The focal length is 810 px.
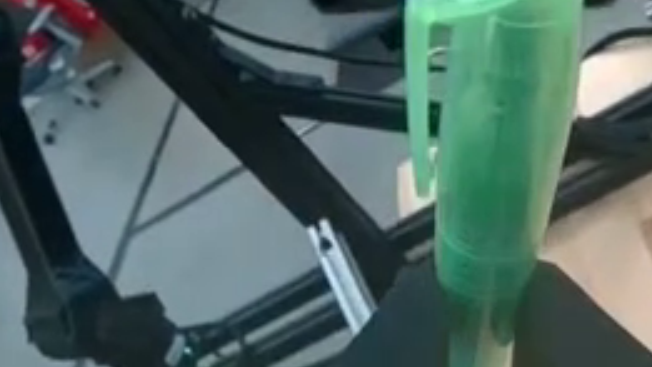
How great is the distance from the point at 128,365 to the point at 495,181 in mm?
704

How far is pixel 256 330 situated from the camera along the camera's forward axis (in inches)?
30.05

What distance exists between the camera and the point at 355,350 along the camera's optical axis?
7.8 cm

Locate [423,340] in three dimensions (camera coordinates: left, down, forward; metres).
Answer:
(-0.010, 0.016, 0.080)

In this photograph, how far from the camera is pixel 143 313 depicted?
738 mm

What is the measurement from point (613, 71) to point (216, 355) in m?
0.451

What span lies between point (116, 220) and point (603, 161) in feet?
10.497

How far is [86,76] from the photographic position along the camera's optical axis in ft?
17.207

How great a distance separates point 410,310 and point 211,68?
48.6 cm

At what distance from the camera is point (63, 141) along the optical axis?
16.585ft

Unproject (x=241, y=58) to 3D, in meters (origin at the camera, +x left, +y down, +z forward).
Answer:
(0.058, -0.087, 0.569)

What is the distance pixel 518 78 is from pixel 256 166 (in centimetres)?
52.7

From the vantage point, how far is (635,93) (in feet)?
2.100

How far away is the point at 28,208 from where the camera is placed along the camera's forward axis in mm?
699

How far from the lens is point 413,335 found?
0.267 feet

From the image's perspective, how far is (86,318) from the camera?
27.86 inches

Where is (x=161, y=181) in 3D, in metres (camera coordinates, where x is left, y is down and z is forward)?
(0.722, -0.014, 3.670)

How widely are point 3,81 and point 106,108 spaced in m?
4.410
